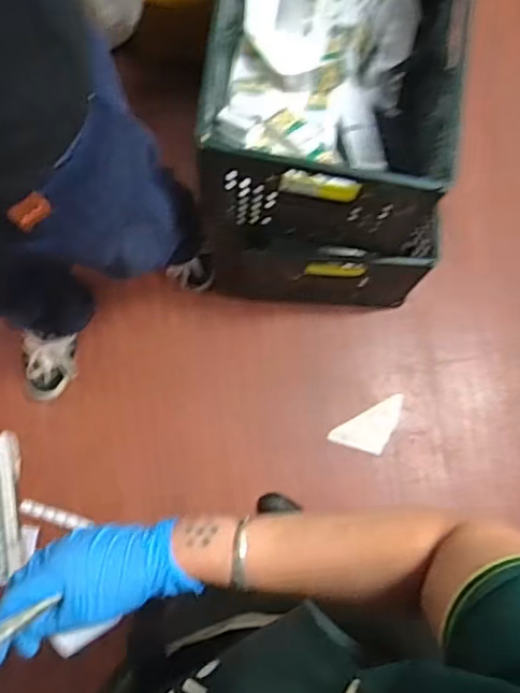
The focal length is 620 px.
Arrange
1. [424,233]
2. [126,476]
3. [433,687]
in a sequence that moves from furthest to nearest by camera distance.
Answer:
1. [126,476]
2. [424,233]
3. [433,687]

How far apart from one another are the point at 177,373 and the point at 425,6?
2.965 feet

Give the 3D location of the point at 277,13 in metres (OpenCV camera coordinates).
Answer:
(0.035, -0.644, 1.258)

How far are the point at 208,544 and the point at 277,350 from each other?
1037mm

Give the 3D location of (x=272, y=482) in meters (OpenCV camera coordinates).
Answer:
(0.030, 0.326, 1.431)

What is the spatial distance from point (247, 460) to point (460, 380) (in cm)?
57.8

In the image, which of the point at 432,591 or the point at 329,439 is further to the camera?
the point at 329,439

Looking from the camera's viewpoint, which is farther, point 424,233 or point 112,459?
point 112,459

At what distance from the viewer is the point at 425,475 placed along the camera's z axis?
4.758 feet

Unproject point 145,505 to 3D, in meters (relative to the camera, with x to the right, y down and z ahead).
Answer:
(-0.270, 0.380, 1.431)

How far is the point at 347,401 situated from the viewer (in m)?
1.454

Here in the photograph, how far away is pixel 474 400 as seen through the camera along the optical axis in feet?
4.827

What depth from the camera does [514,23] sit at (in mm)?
1623

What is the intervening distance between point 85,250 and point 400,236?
23.49 inches

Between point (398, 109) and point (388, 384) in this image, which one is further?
point (388, 384)

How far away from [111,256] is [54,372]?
609mm

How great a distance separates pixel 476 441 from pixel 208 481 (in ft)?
2.133

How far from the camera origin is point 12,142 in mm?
580

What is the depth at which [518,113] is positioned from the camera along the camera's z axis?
64.35 inches

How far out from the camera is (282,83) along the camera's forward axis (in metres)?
1.244

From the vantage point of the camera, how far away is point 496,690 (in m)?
0.223

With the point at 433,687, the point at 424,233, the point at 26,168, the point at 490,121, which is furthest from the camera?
the point at 490,121

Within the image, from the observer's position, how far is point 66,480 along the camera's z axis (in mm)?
1422
